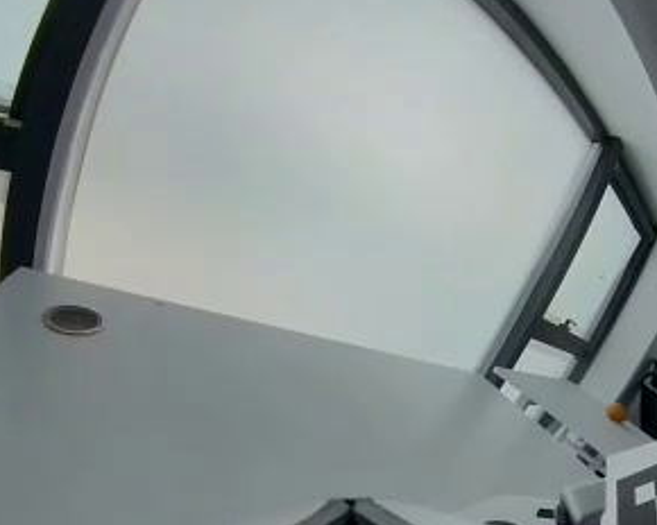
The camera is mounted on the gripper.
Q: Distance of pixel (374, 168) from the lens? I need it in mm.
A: 935mm from the camera.
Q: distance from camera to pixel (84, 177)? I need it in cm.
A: Depth: 68.2cm.
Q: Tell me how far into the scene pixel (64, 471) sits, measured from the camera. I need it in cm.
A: It's 16.4cm away.
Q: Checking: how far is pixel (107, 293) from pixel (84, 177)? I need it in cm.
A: Approximately 42.7cm.
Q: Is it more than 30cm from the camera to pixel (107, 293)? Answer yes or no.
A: Yes.
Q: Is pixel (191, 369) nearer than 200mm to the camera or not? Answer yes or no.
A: No.
